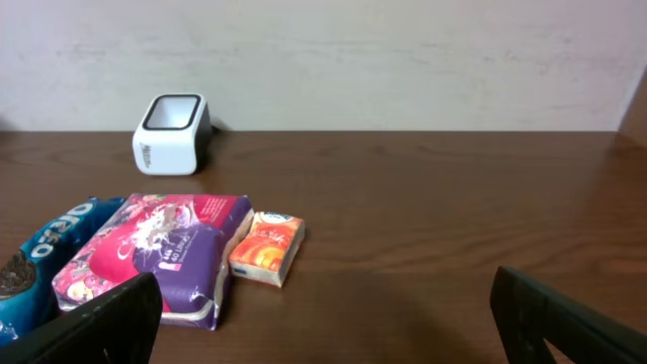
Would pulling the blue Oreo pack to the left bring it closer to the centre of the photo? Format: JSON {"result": "no"}
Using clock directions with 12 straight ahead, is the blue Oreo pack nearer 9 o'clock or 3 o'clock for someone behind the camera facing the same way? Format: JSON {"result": "9 o'clock"}
